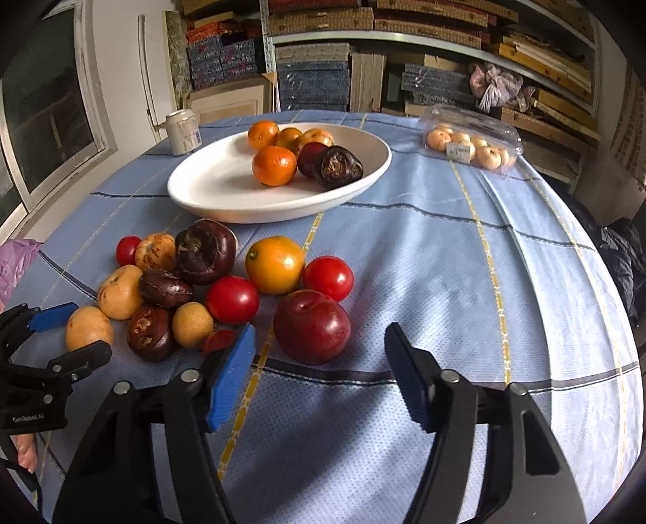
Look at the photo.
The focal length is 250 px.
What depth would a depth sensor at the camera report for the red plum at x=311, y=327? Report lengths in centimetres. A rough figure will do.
11

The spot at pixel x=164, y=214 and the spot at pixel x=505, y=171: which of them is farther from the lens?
spot at pixel x=505, y=171

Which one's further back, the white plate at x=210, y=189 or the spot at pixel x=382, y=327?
white plate at x=210, y=189

